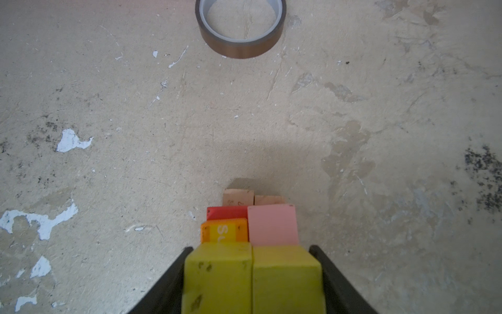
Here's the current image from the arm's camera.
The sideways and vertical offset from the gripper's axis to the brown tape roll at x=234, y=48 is 1 cm to the left and 10 cm up.
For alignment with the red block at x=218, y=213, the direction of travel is left.
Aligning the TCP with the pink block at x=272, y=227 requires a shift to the right.
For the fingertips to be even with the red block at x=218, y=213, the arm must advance 3 cm.
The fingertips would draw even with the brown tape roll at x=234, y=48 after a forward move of 14 cm.
